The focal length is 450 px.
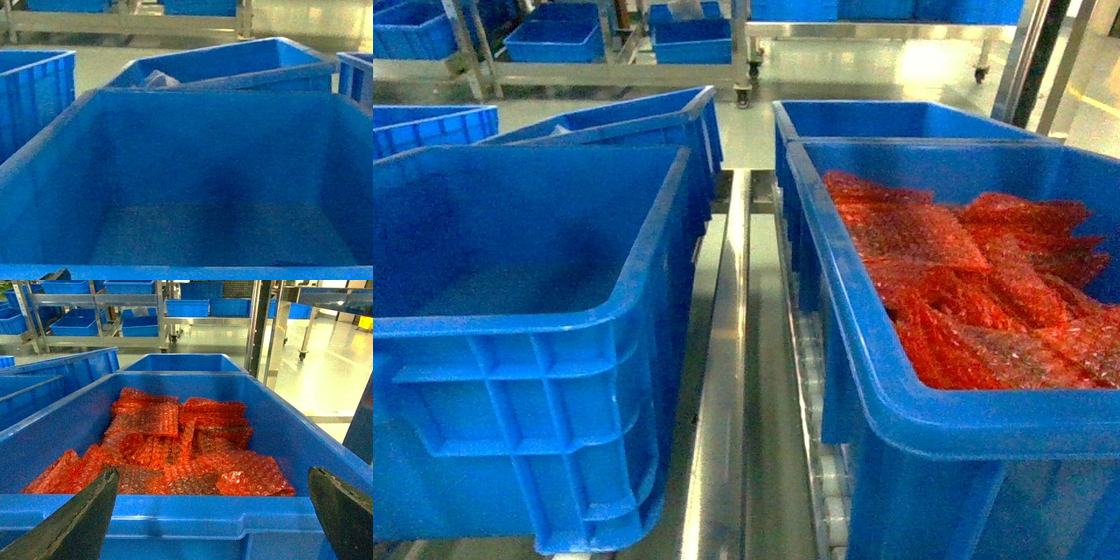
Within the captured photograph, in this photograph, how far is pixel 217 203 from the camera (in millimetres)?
621

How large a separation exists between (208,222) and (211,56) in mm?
511

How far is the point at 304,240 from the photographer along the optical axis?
52.3 cm

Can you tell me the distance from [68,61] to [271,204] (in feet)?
1.98

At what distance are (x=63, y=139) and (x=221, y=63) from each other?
639mm

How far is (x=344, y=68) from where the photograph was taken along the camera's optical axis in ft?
3.14

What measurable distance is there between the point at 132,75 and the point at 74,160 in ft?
1.70

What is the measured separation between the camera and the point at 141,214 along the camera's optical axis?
596 millimetres

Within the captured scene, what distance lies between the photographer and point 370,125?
0.45 metres

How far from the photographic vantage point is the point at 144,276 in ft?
0.57

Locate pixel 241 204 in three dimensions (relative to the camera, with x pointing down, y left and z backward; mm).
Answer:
(89, -75, -617)

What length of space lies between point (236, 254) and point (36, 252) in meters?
0.25

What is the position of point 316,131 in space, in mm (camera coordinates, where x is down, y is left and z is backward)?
(-11, -170, -588)

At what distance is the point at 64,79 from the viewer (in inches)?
38.65

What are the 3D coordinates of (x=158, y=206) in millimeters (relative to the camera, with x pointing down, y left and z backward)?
(91, 38, -617)

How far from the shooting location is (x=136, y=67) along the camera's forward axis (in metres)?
1.01

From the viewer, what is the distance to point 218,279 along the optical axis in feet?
0.56
